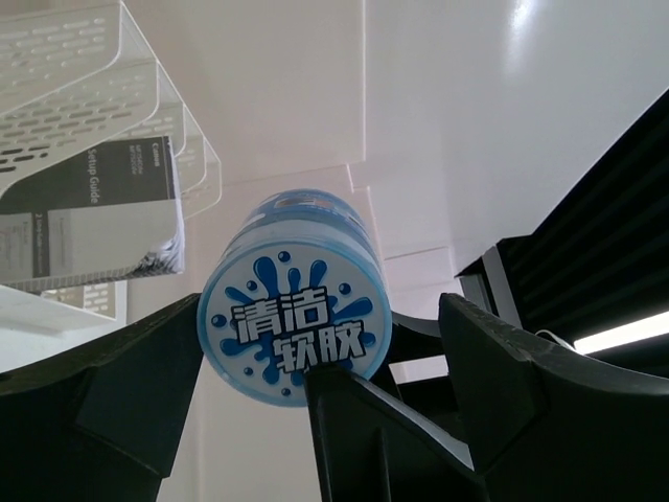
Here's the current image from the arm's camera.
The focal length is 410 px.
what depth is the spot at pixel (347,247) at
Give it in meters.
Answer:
0.129 m
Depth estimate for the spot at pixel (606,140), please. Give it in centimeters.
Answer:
107.2 cm
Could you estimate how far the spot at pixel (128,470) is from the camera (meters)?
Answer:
0.092 m
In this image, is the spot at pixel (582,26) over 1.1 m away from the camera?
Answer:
No
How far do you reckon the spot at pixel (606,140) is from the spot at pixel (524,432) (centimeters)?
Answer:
124.8 cm
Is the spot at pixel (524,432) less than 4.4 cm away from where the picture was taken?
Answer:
No
